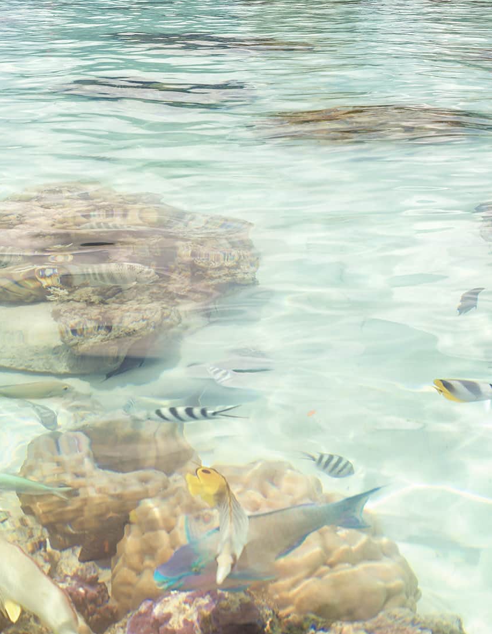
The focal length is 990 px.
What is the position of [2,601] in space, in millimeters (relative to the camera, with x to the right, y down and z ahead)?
(-580, 679, 2314)

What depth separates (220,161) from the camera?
25.3 ft

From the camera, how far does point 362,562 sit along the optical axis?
8.75 ft

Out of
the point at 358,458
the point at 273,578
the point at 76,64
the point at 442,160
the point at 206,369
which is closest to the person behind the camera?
the point at 273,578

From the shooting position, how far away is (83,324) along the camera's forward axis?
164 inches

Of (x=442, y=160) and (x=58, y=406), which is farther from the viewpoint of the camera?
(x=442, y=160)

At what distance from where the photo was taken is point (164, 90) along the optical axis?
11.6 metres

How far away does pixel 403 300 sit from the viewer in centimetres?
481

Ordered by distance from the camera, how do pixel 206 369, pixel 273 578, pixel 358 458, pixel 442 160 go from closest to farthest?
pixel 273 578 → pixel 358 458 → pixel 206 369 → pixel 442 160

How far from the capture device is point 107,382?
3.84 metres

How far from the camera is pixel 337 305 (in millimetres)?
4732

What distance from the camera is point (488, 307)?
4.73 meters

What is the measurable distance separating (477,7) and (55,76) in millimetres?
18242

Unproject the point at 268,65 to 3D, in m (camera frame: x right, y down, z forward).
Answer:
(0.29, -3.54, 14.17)

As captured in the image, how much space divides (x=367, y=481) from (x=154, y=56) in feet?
43.0

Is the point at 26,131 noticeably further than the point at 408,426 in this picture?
Yes

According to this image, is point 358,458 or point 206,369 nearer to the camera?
point 358,458

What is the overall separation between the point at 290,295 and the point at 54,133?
15.5ft

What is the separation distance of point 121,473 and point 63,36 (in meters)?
17.9

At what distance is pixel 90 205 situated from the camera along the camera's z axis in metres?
6.26

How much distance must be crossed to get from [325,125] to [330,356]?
213 inches

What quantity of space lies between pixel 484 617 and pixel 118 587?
0.96m

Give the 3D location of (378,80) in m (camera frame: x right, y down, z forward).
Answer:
(1.61, -2.93, 12.68)
